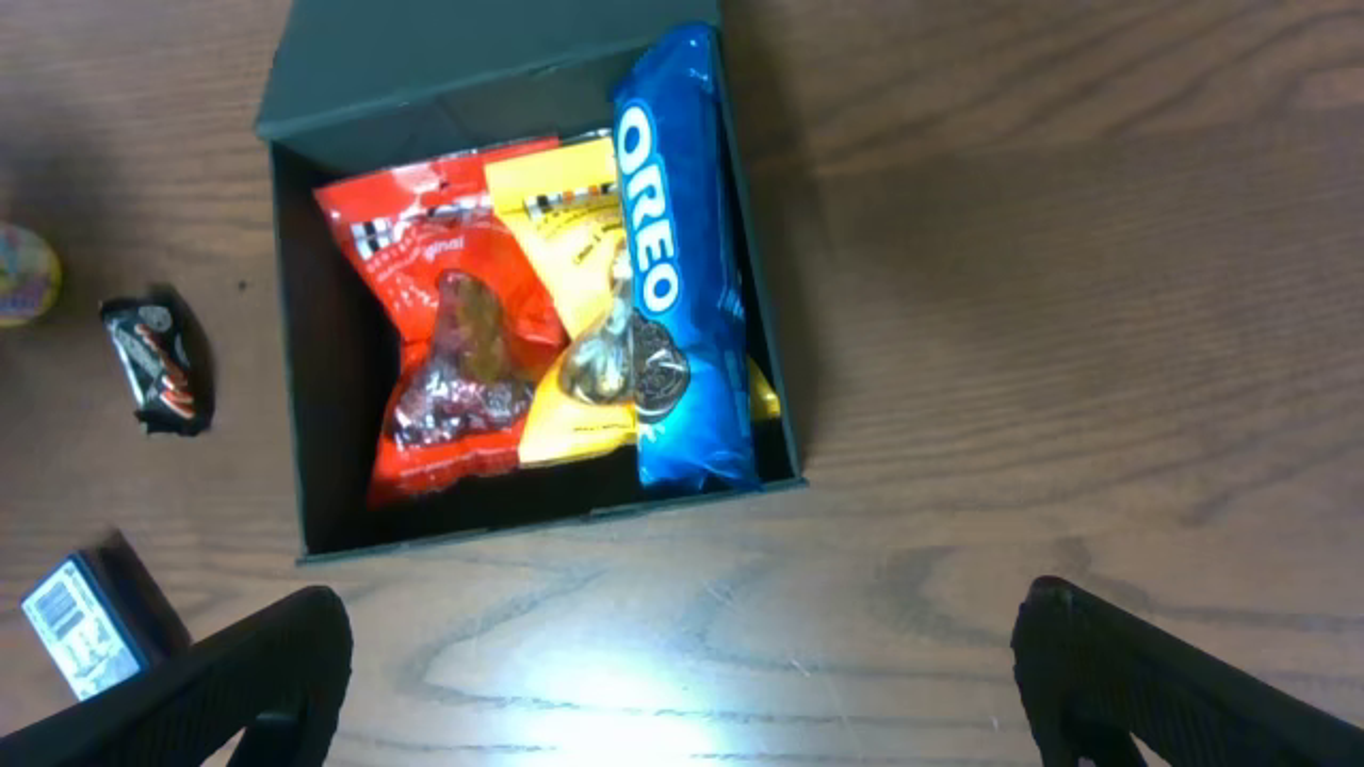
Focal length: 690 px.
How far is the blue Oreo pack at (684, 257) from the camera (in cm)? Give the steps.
Actual size ~ 3.7 cm
Edge pixels: (634, 262), (734, 254)
Size in pixels = sqrt((734 - 634)**2 + (262 - 254)**2) = 100 px
Depth = focal length * actual size / size in pixels = 690 * 3.7 / 100 = 25.5 cm
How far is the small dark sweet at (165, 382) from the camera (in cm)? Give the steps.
Actual size ~ 7.5 cm
Edge pixels: (137, 300), (183, 432)
Size in pixels = sqrt((183 - 137)**2 + (432 - 300)**2) = 140 px
Depth = focal length * actual size / size in pixels = 690 * 7.5 / 140 = 37.0 cm
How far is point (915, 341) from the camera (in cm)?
31.9
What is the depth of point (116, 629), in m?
0.33
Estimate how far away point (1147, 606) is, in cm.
29.2
